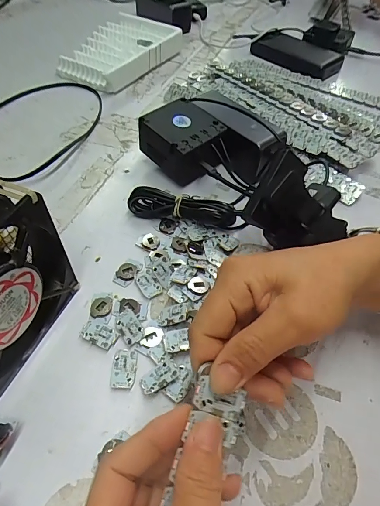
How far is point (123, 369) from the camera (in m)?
0.26
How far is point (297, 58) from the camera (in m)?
0.59
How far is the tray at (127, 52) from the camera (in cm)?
60.0
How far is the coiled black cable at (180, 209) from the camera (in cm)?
35.1
